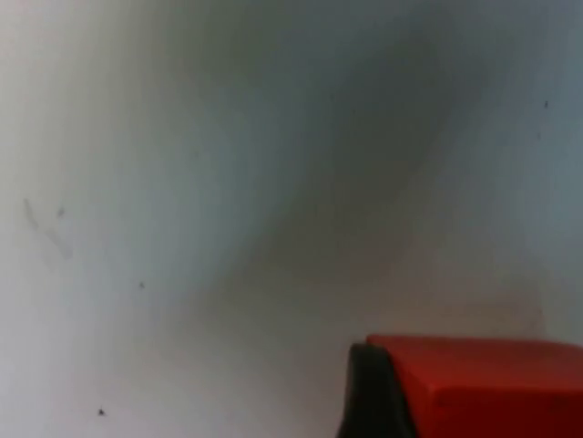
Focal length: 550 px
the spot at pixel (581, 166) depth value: 14.3cm
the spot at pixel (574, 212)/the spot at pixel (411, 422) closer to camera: the spot at pixel (411, 422)
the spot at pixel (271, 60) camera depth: 13.4cm
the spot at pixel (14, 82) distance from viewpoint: 12.8cm
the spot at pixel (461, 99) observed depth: 14.0cm
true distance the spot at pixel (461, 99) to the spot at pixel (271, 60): 4.8cm
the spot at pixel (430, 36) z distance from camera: 13.9cm
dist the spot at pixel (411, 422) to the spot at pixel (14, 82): 11.1cm
